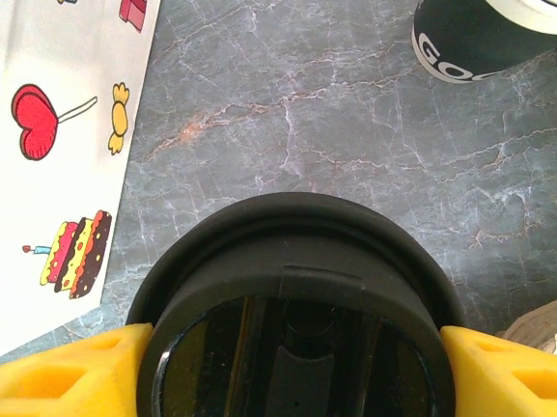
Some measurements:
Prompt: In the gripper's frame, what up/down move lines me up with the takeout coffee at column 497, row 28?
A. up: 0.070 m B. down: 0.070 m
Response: A. up: 0.070 m

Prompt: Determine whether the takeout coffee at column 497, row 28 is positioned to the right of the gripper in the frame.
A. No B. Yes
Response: B. Yes

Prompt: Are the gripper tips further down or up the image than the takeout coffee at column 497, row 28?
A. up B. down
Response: B. down

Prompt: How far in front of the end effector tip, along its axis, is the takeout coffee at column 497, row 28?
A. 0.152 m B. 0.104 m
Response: B. 0.104 m

